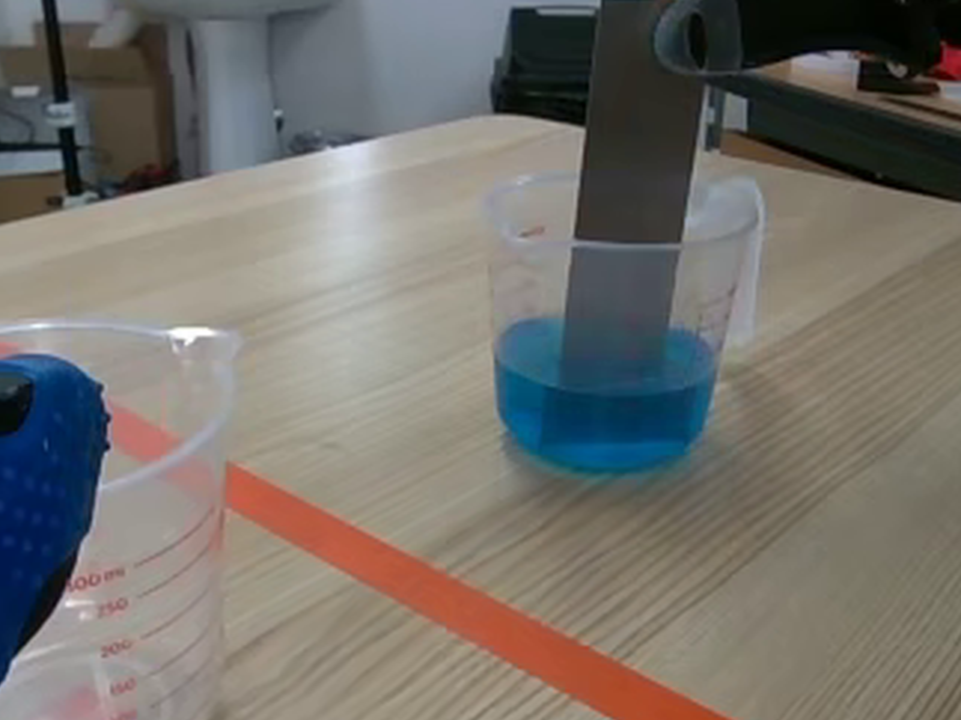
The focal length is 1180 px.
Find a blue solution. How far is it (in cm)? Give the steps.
Location: (620, 423)
Edges: (498, 390), (709, 405)
Apparent size = √((709 - 498)² + (405 - 390)²) = 212 px
Physical size ≈ 7.3 cm
Depth = focal length · physical size / apparent size = 1180 · 7.3 / 212 = 40.6 cm
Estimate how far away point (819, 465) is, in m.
0.42
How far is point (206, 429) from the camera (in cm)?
23.7
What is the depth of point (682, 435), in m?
0.41
